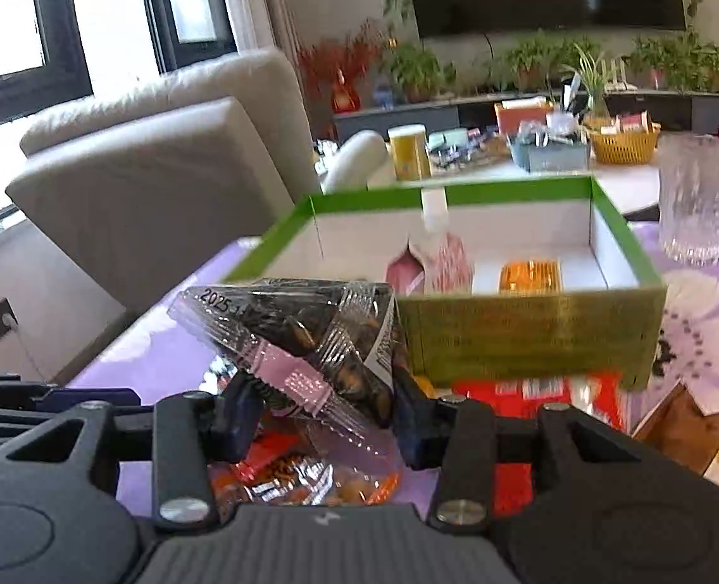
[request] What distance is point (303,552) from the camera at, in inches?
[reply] 2.0 in
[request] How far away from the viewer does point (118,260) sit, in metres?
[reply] 0.884 m
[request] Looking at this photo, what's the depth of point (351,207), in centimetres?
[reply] 45.5 cm
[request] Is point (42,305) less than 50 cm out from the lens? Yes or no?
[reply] no
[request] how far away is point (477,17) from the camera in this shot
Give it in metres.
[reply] 2.166 m
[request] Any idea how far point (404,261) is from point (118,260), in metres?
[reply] 0.807 m
